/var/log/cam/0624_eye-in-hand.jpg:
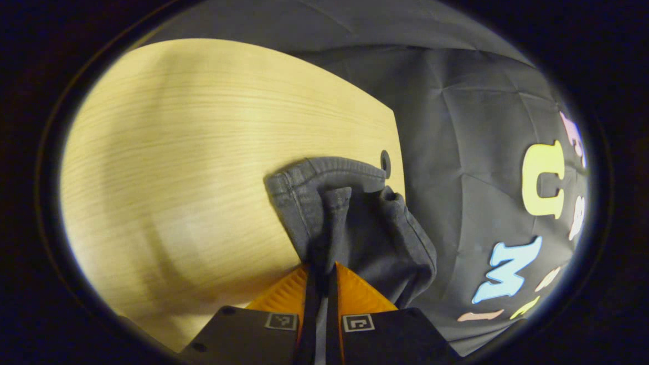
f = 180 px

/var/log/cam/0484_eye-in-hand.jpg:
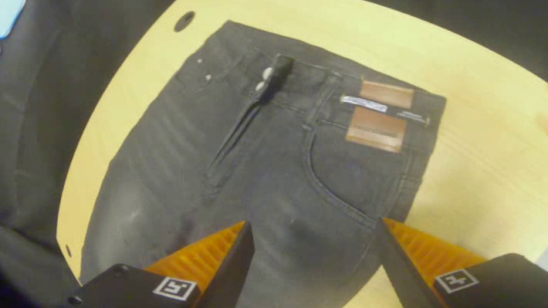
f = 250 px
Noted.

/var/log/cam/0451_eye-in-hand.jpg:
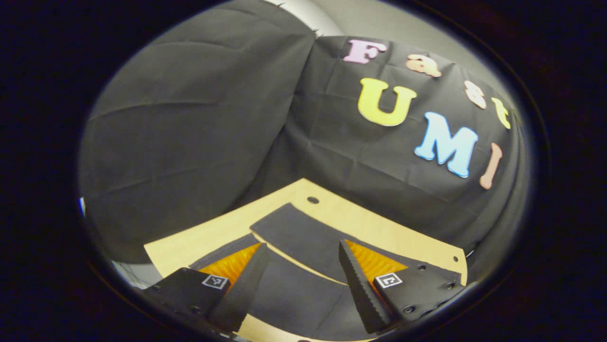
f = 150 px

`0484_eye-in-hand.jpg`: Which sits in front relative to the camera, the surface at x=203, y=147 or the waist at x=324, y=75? Going with the waist at x=324, y=75.
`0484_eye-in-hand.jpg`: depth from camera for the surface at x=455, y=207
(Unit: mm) It's roughly 145 mm from the lens.
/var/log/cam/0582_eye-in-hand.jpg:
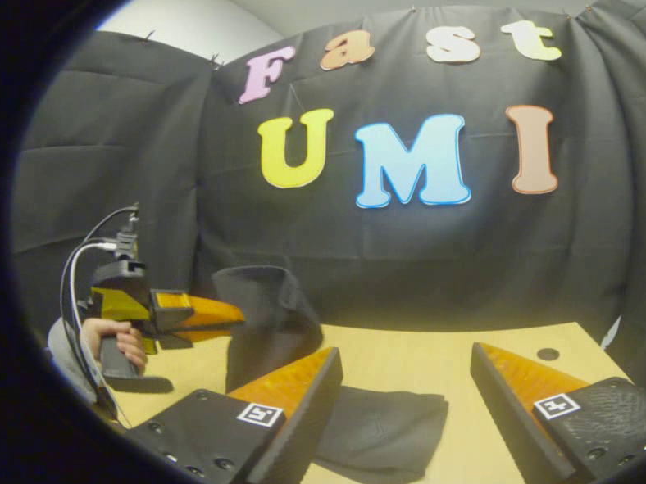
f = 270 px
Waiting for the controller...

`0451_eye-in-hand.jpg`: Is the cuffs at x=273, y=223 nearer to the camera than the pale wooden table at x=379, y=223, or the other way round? The cuffs are closer.
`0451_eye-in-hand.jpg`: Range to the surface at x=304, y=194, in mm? About 786 mm.
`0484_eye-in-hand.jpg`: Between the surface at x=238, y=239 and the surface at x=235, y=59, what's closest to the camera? Looks like the surface at x=238, y=239.
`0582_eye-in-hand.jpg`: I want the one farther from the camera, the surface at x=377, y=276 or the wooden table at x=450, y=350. The surface at x=377, y=276 is the farther one.
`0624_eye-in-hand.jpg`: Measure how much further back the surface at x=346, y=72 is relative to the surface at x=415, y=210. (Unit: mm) Estimated 130 mm.
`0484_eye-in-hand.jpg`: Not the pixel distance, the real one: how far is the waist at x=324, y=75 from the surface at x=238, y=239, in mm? Roughly 167 mm.
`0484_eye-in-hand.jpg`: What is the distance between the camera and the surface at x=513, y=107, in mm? Maybe 130 mm.
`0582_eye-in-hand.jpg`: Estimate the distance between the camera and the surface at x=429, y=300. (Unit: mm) 702 mm from the camera.
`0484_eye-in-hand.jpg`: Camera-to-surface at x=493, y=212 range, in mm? Depth: 128 mm.
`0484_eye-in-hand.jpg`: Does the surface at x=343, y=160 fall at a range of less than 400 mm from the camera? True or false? True
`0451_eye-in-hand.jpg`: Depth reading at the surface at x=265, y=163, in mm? It's roughly 1333 mm from the lens.
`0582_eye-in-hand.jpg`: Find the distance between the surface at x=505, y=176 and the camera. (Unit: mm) Its depth is about 556 mm.
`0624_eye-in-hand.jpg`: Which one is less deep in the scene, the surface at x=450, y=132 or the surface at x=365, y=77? That would be the surface at x=450, y=132.
